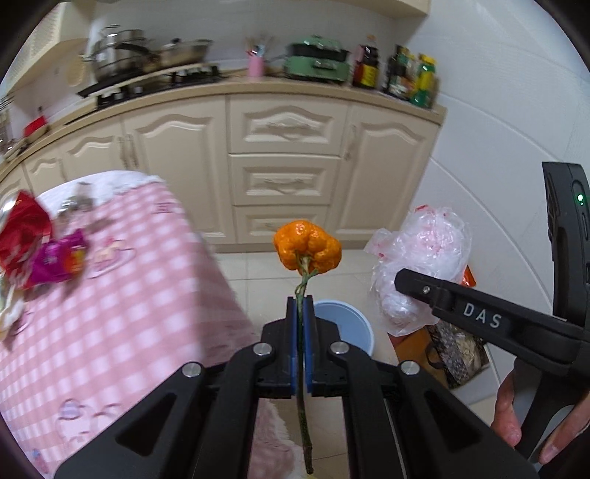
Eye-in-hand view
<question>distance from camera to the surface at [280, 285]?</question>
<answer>1023mm.</answer>
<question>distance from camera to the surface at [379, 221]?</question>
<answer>1074mm.</answer>
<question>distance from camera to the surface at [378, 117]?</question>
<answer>688mm.</answer>
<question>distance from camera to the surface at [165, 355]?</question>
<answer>116mm.</answer>
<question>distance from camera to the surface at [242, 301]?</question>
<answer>946mm.</answer>
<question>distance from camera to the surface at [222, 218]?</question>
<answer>939mm.</answer>
